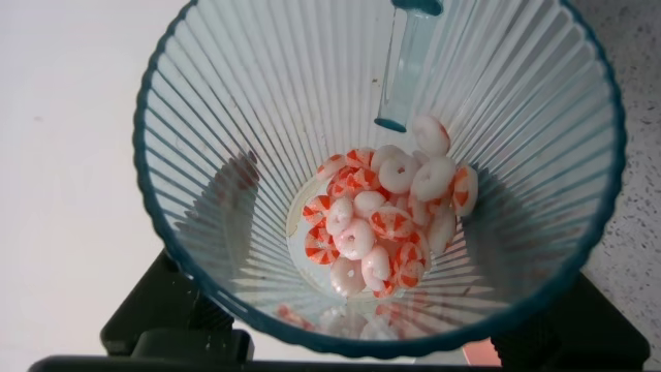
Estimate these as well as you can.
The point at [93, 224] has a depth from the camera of 37 centimetres.
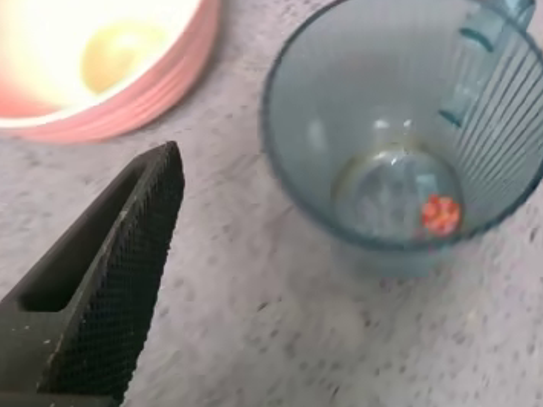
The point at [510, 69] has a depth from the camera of 15 centimetres.
